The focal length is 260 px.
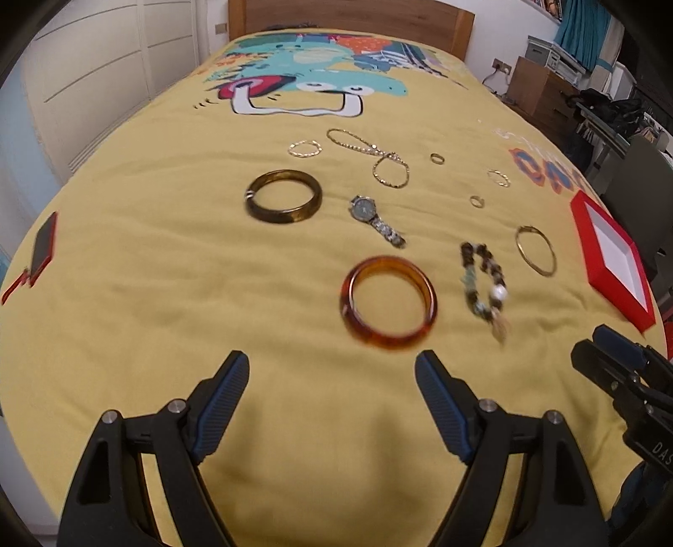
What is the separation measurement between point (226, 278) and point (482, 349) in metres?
0.21

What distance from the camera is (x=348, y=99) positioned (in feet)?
1.26

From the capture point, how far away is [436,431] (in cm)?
14.3

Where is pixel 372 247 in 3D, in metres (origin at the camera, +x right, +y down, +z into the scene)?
(0.033, -0.031, 0.215)

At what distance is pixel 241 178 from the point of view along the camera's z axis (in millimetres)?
253

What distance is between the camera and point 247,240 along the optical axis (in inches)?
8.34

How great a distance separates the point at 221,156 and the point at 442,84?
0.79 metres

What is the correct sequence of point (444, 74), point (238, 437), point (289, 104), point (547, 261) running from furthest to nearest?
1. point (444, 74)
2. point (289, 104)
3. point (547, 261)
4. point (238, 437)

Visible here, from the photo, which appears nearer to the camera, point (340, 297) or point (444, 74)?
point (340, 297)

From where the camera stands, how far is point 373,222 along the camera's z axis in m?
0.23

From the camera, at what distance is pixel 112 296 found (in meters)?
0.18

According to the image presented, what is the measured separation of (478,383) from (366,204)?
0.18 m

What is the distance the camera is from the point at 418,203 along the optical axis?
24.5cm

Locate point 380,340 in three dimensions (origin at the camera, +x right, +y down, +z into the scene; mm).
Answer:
(33, 39, 175)

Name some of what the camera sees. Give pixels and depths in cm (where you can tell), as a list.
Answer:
- amber bangle (388, 304)
- dark brown bangle (284, 202)
- yellow bedspread (147, 252): 20.2 cm
- thin gold bangle (536, 250)
- red case (44, 248)
- beaded bracelet (483, 282)

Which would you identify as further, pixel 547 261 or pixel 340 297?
pixel 547 261

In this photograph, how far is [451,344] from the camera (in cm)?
17.5

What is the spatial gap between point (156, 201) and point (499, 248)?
0.38 m
